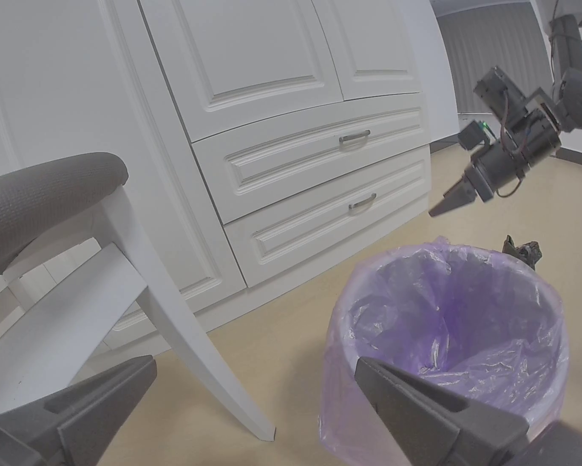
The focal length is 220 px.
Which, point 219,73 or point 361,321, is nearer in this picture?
point 361,321

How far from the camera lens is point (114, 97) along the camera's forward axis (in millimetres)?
291

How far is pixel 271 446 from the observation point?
262 mm

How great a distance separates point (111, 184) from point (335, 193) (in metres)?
0.55

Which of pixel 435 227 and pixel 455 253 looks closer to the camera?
pixel 455 253

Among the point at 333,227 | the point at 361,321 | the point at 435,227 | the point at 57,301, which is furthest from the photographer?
the point at 435,227

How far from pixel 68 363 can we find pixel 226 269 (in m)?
0.44

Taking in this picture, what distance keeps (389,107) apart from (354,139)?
18.1cm

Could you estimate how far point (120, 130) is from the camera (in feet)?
1.03

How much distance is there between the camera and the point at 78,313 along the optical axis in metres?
0.08

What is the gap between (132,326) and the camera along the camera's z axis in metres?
0.41

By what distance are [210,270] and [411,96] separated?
0.82 m

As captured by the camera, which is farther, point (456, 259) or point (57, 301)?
point (456, 259)

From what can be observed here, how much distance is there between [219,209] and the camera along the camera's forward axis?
45.0 centimetres

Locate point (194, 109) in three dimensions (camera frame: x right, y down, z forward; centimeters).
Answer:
(-17.7, -24.5, 37.3)

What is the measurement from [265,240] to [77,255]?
16.85 inches

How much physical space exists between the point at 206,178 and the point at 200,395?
460mm

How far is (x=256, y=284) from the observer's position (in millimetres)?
553

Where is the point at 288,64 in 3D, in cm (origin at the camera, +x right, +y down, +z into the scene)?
(0.6, -37.9, 43.7)

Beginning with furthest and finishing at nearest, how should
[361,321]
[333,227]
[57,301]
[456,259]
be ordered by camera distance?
1. [333,227]
2. [456,259]
3. [361,321]
4. [57,301]

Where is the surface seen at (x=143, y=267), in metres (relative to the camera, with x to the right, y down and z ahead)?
(-0.103, 0.023, 0.132)

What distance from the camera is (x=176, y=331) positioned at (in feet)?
0.49

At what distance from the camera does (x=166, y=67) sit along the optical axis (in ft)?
1.06
